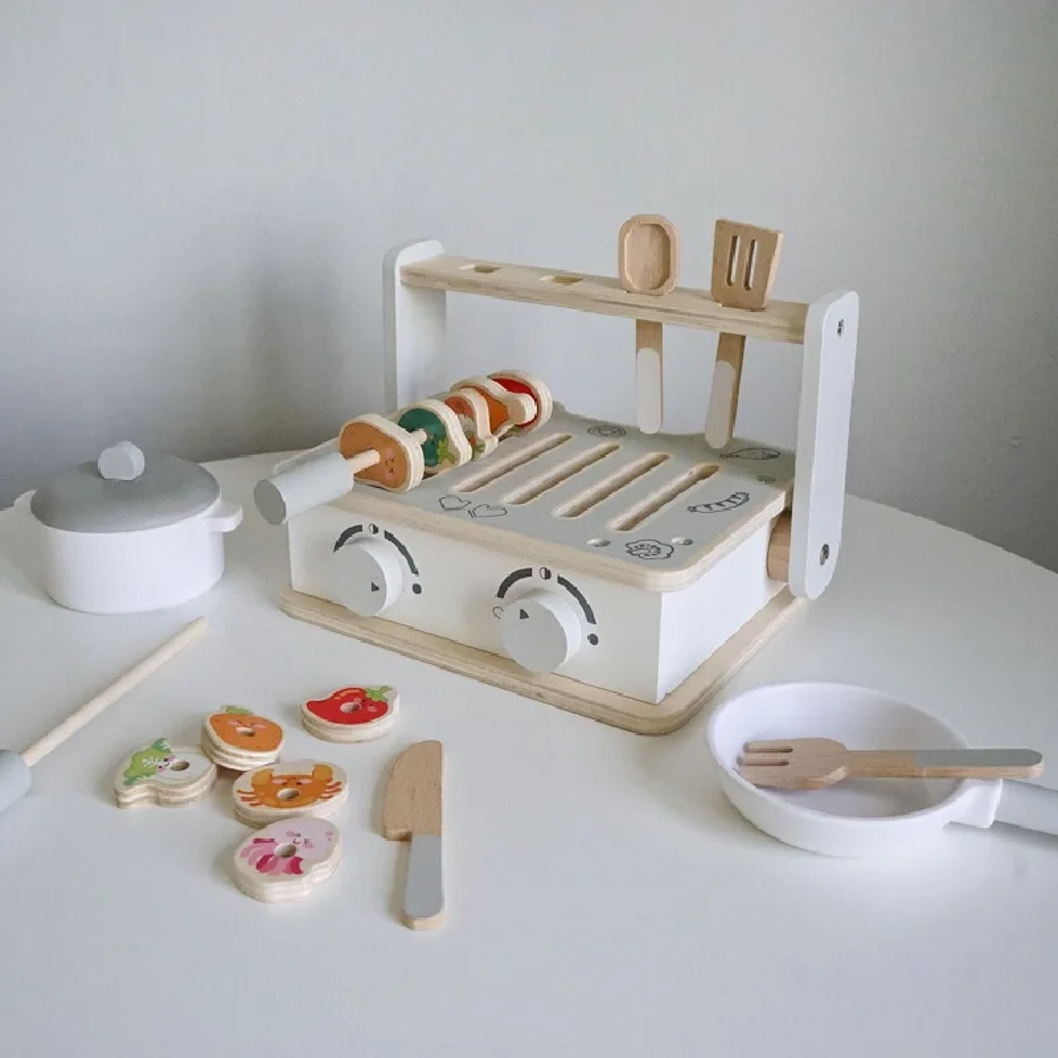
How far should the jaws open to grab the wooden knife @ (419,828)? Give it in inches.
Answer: My estimate is 0.9 in.
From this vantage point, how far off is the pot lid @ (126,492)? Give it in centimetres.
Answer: Approximately 92.2 cm.
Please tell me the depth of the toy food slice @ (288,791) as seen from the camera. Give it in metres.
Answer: Maybe 0.775 m.
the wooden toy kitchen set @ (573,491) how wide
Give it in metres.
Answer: Roughly 0.266 m.
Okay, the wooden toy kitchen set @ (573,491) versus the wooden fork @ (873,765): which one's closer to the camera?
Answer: the wooden fork
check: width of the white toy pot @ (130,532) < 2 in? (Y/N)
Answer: N.
